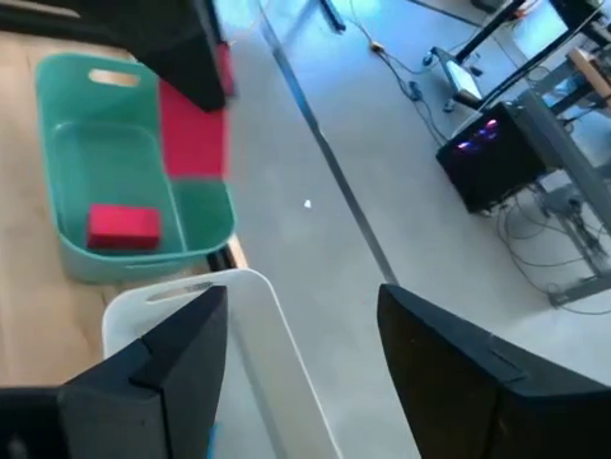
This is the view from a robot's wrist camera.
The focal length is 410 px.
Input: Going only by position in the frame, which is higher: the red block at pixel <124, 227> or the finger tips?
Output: the red block at pixel <124, 227>
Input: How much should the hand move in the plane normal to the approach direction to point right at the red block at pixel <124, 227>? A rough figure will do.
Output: left: 14 centimetres and down: 7 centimetres
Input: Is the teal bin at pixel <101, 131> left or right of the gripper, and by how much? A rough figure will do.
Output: left: 19 centimetres
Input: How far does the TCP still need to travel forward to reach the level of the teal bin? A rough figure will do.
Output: 34 centimetres
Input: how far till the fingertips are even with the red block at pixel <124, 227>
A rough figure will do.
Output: 24 centimetres
